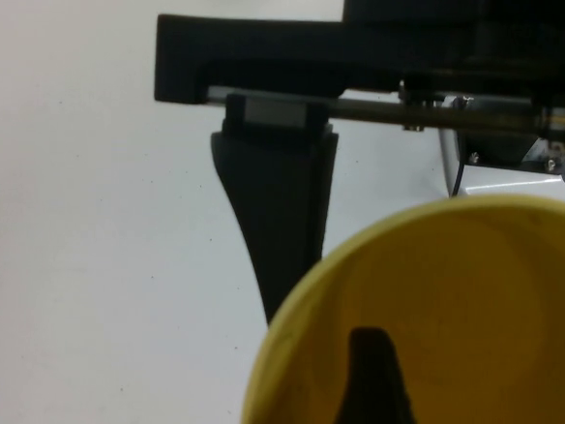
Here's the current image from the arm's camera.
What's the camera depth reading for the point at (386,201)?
Approximately 52.2 centimetres.
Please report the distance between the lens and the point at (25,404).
39.0 centimetres, roughly.
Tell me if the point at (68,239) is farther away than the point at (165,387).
yes
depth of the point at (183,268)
About 46.2 centimetres from the camera.
